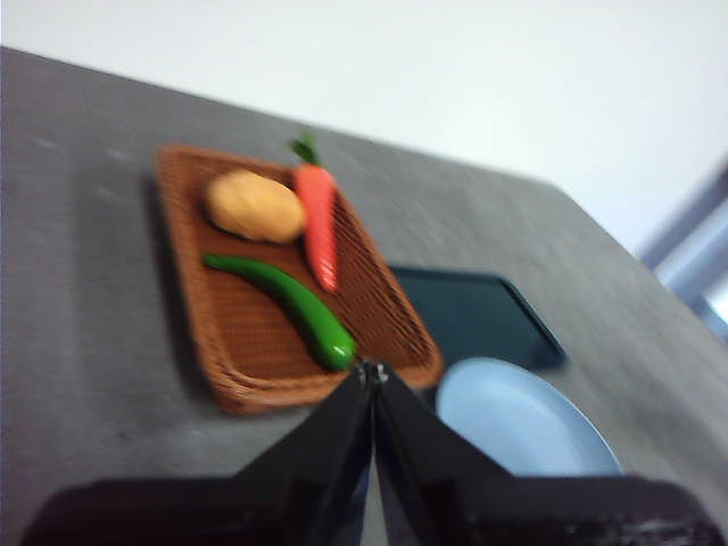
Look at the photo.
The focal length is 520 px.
The red-orange leafy-topped vegetable seen at <316, 223> or the green pepper seen at <290, 303>: which one is farther away from the camera? Answer in a sentence.
The red-orange leafy-topped vegetable, it's more distant.
Is the brown wicker basket seen at <245, 324> nearer to the point the photo was taken from than pixel <290, 465>? Reply YES or NO.
NO.
What's the distance from my viewpoint to pixel <92, 237>? [m] Tell me briefly.
Maybe 0.433 m.
Tell me which of pixel <342, 17> and pixel <332, 308> is more distant from the lens. Tell me briefly.
Looks like pixel <342, 17>.
Need depth of pixel <557, 31> from the camera. [m] Tell me briefly.
Depth: 0.916 m.
Estimate the distance from the camera to pixel <280, 190>. [m] Tell me briefly.
Roughly 0.497 m.
